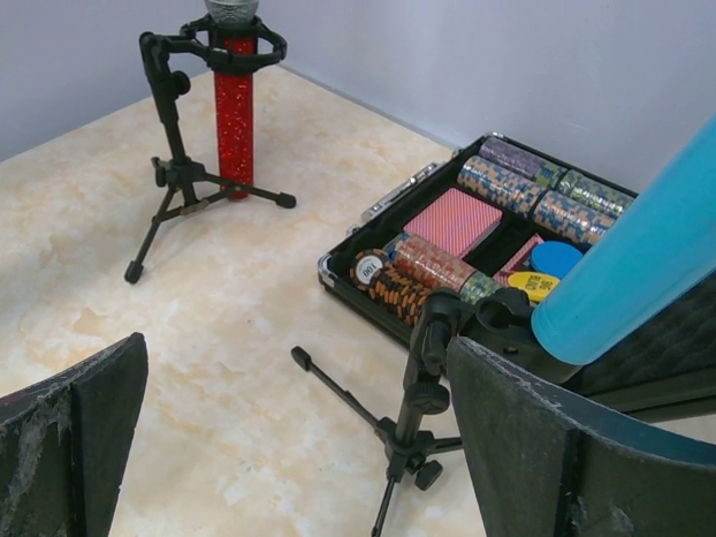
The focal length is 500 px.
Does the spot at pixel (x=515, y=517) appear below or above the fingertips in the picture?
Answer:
Below.
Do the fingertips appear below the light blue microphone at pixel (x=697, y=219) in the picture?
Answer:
Yes.
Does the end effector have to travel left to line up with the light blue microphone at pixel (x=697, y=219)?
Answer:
No.
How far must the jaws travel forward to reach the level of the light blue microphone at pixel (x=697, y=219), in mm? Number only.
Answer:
27
